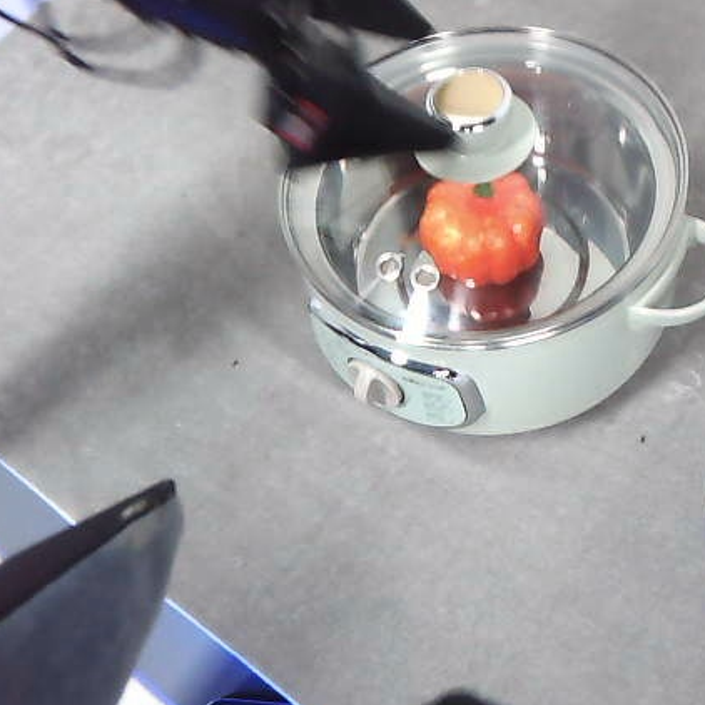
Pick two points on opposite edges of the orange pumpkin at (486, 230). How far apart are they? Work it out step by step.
Physical size ≈ 8.0 cm
Edge pixels: (420, 238), (543, 224)
Size in pixels = √((543 − 420)² + (238 − 224)²) = 124 px
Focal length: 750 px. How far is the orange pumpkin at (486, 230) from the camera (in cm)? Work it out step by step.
Depth = focal length × physical size / size in pixels = 750 × 8.0 / 124 = 48.4 cm
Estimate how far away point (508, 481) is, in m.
0.496
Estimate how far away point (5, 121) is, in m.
0.733
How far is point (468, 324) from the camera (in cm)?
52.2
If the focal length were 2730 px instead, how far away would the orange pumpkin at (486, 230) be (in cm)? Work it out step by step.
Depth = focal length × physical size / size in pixels = 2730 × 8.0 / 124 = 176.1 cm
